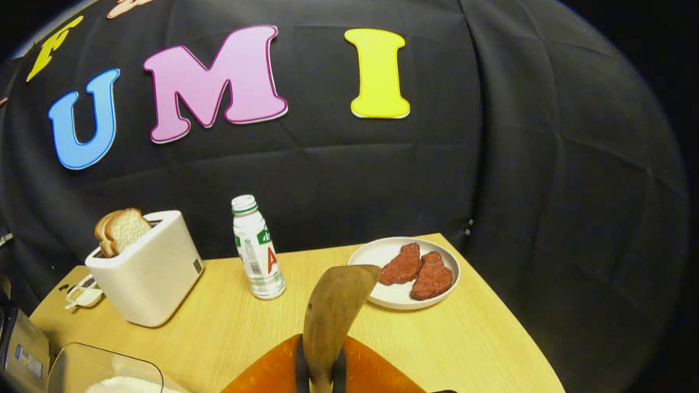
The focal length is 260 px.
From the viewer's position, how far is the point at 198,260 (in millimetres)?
462

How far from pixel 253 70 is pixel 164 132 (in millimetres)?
283

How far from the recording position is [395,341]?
29.1 centimetres

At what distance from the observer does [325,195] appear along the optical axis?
649mm

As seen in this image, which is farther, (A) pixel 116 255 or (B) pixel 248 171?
(B) pixel 248 171

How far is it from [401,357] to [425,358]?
0.03 meters

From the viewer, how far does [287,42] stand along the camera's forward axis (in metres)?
0.51

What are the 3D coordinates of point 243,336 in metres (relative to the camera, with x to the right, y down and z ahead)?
(-0.160, 0.243, 0.305)

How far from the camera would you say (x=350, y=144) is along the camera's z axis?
2.057 feet

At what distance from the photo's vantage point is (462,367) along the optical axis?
0.23m

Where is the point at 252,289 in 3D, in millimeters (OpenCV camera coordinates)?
(-172, 187, 394)

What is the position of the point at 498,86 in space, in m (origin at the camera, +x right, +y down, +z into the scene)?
(0.481, -0.408, 0.618)

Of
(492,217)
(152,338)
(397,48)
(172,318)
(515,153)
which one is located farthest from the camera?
(492,217)

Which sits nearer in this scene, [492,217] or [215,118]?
[215,118]

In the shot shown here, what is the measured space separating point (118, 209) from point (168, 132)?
0.30 m

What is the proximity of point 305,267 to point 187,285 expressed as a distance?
0.842 ft

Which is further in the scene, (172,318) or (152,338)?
(172,318)

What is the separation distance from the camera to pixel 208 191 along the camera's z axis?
56.6cm

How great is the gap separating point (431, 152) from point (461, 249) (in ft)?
1.41

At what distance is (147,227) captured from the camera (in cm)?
35.6

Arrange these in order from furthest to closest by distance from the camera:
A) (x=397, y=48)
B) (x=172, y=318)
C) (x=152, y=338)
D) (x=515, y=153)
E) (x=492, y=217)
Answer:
(x=492, y=217), (x=515, y=153), (x=397, y=48), (x=172, y=318), (x=152, y=338)

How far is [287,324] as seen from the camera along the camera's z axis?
1.103 ft

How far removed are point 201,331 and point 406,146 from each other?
675 mm
